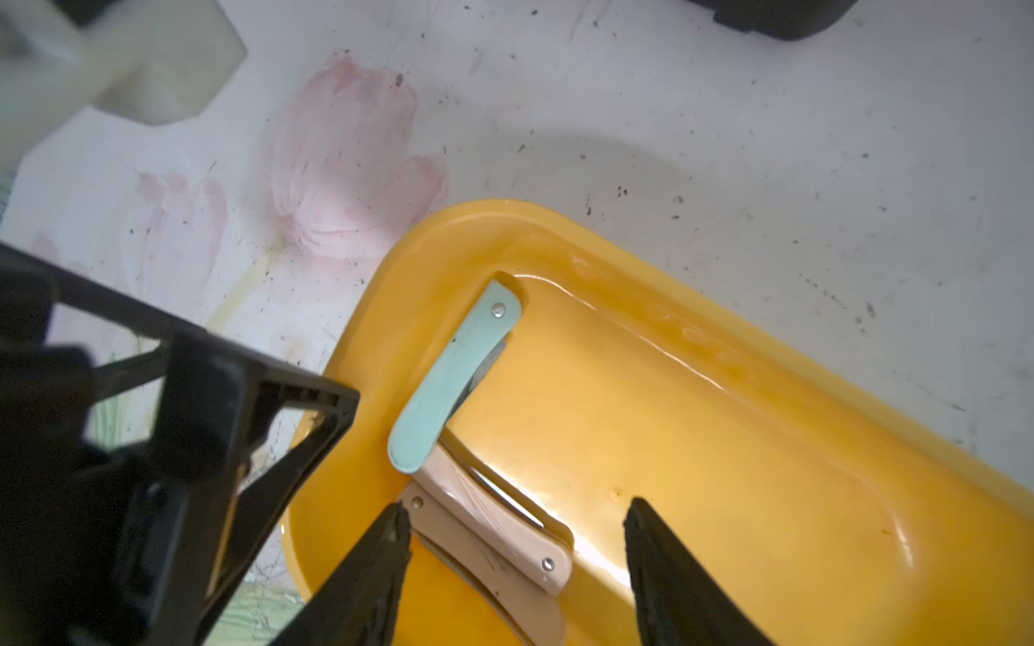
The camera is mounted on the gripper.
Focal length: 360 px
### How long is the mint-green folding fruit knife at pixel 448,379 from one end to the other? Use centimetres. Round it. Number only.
10

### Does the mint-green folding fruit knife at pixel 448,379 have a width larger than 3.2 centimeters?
No

